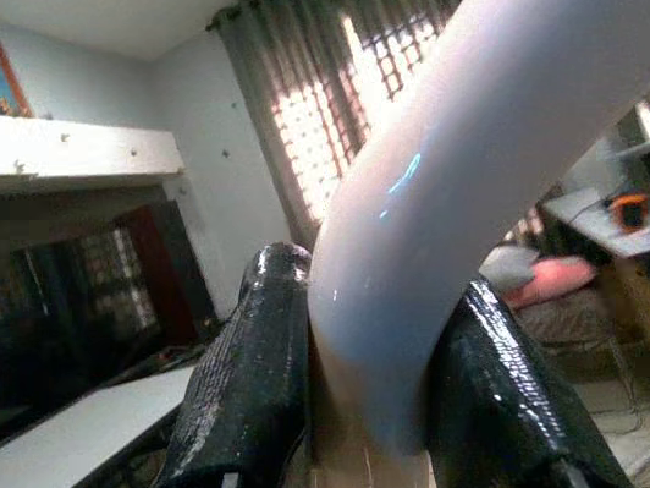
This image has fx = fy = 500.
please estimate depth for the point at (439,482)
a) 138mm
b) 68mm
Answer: b) 68mm
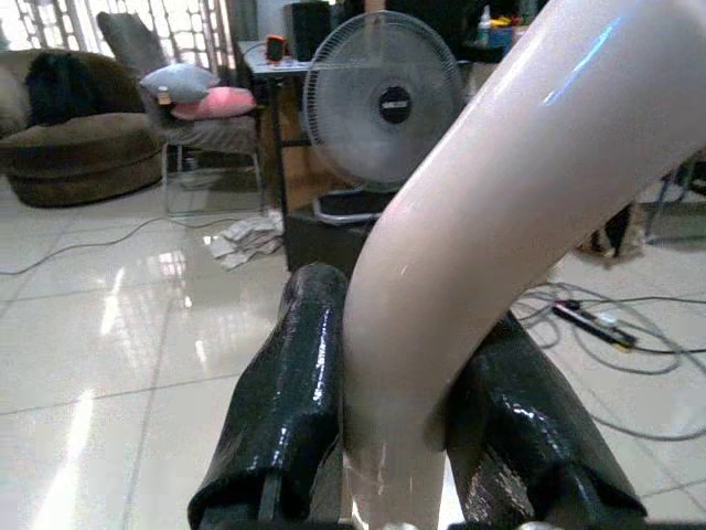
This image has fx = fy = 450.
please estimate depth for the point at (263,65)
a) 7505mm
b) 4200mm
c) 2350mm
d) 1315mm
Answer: d) 1315mm
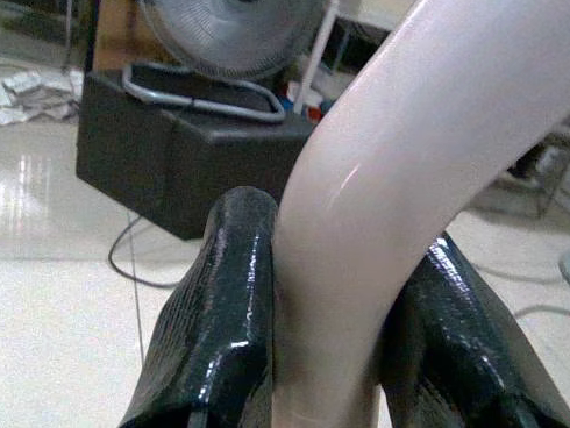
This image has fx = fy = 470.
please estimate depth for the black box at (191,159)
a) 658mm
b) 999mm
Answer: b) 999mm
